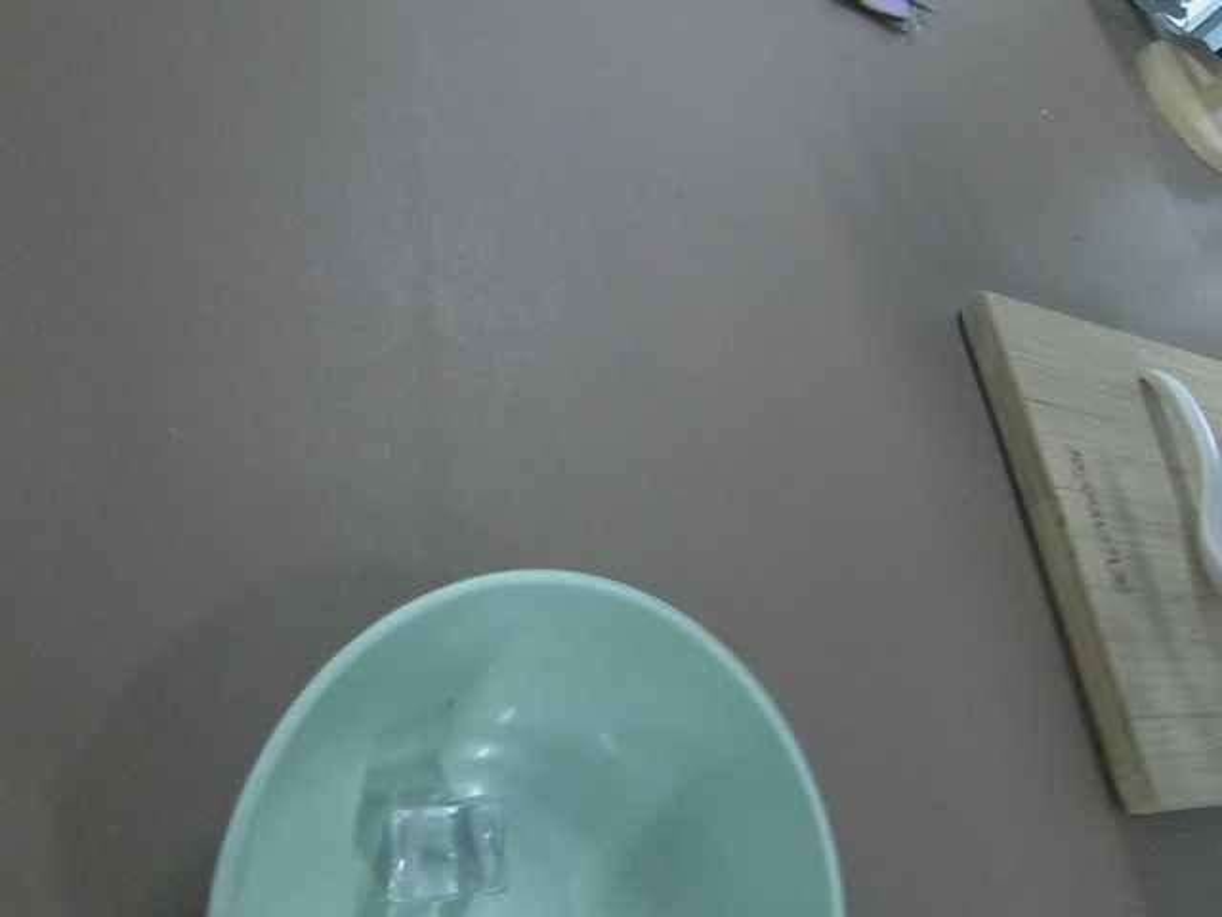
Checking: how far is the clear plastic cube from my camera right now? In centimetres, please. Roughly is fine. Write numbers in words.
Twenty-one centimetres
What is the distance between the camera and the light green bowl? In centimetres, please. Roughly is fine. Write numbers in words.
Twenty-three centimetres
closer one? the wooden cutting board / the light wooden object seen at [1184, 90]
The wooden cutting board
